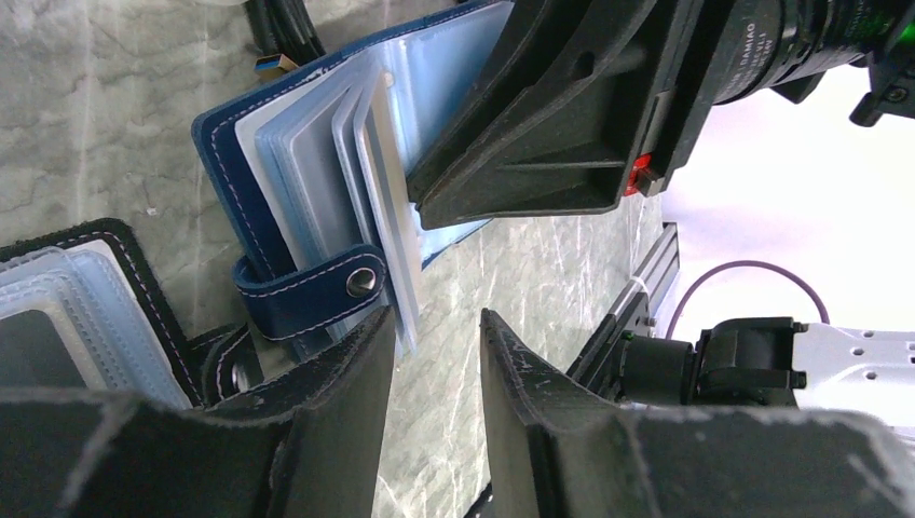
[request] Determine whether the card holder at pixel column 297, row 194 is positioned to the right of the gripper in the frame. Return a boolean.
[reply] false
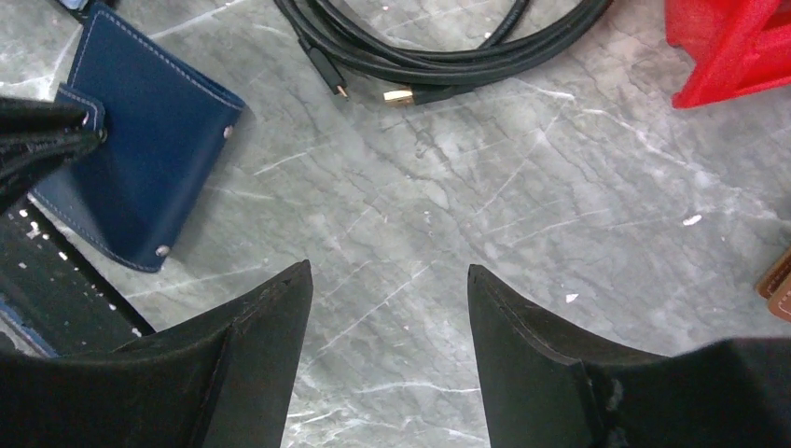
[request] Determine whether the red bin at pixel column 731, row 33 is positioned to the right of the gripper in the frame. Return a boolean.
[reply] true
